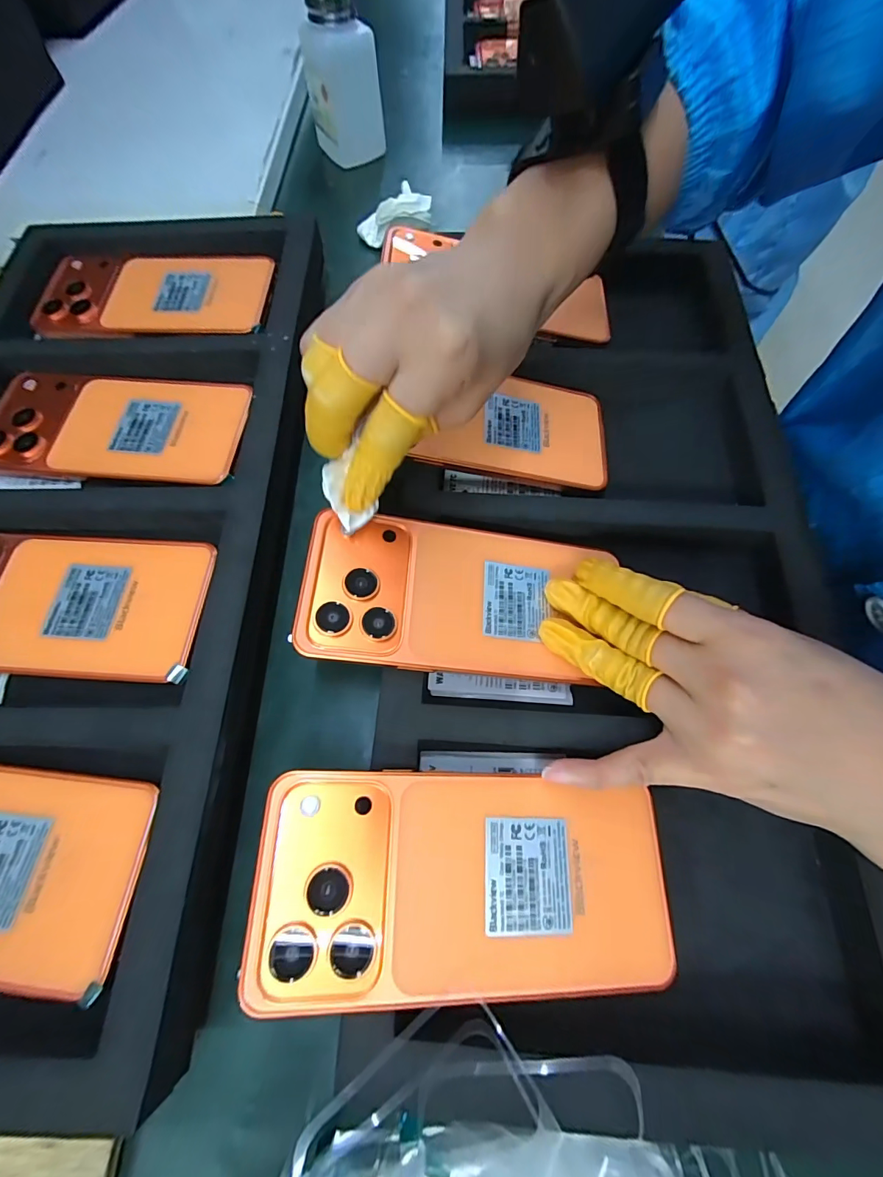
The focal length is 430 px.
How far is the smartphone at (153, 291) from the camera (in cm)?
29.9
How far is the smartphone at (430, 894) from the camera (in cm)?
16.8
